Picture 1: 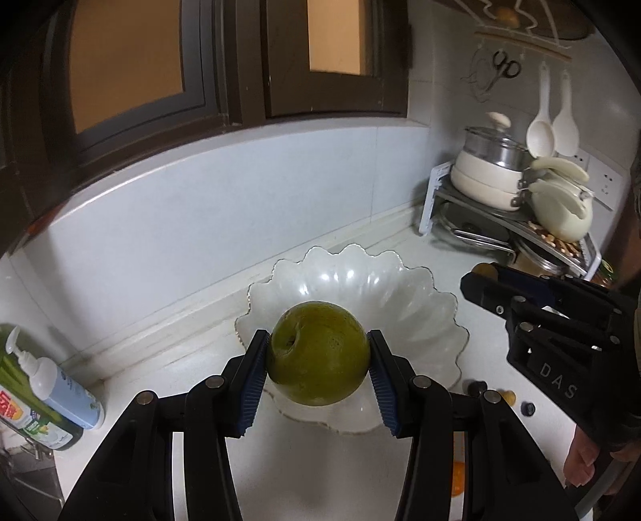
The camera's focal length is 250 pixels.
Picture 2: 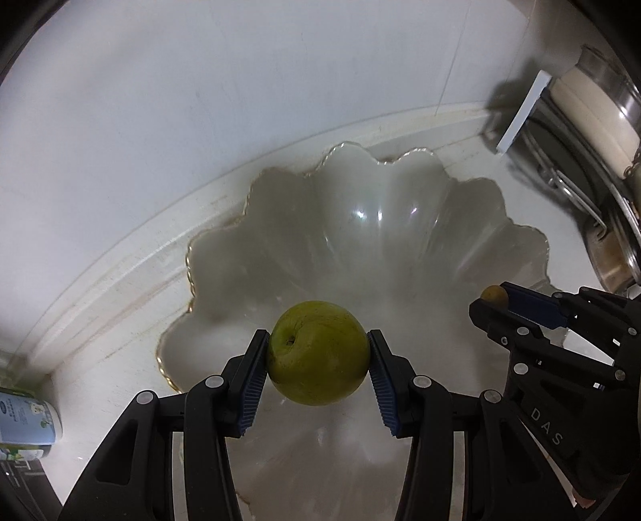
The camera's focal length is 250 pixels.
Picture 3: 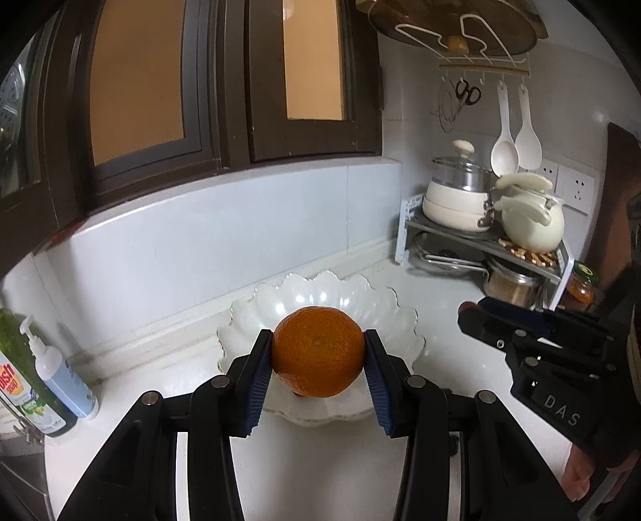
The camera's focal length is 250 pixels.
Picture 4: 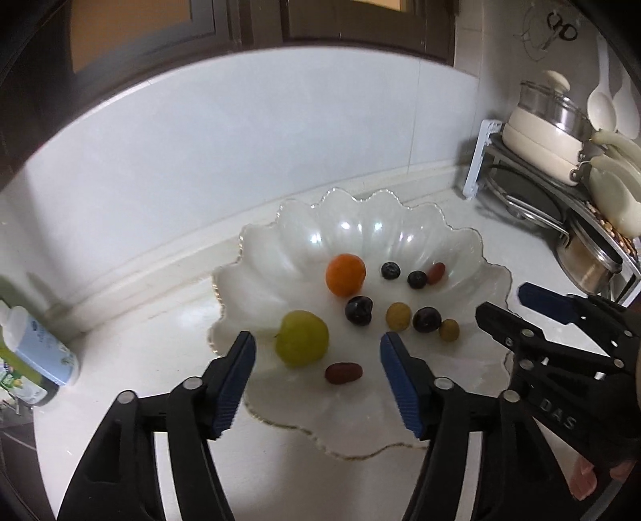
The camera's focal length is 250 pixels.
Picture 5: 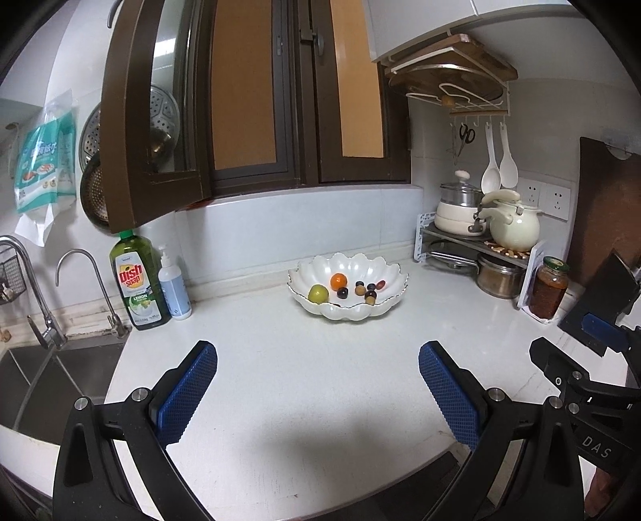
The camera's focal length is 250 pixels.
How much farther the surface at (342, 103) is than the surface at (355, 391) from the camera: 11.9 inches.
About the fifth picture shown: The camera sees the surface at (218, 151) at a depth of 25.5 inches.
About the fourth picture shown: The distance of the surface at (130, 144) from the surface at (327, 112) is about 8.7 inches.
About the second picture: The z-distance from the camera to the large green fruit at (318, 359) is 3.4 inches.
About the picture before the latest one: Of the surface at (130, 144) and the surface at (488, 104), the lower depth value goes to the surface at (130, 144).
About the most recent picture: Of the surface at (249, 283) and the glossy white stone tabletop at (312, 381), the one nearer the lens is the glossy white stone tabletop at (312, 381).
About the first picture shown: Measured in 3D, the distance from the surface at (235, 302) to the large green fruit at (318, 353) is 12.2 inches.
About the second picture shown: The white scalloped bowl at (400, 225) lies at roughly 7.6 inches from the camera.
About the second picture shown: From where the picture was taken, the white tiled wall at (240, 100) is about 4.9 inches away.
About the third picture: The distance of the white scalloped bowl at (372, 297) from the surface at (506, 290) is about 12.0 inches.
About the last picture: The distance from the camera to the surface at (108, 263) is 19.5 inches.
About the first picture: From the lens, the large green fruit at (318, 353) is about 3.5 inches away.
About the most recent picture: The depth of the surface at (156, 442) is 1.8 inches.
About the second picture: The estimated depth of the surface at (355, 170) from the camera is 6.8 inches.
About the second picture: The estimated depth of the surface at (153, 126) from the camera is 4.0 inches.
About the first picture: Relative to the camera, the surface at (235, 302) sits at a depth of 14.5 inches.
